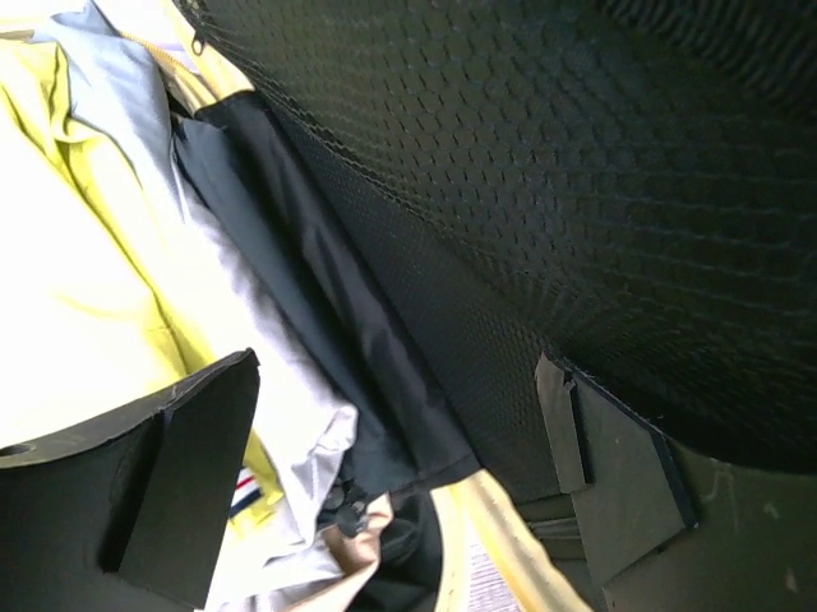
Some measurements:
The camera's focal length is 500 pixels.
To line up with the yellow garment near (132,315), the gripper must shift left.
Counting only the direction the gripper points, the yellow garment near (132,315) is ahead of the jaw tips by 63 millimeters.
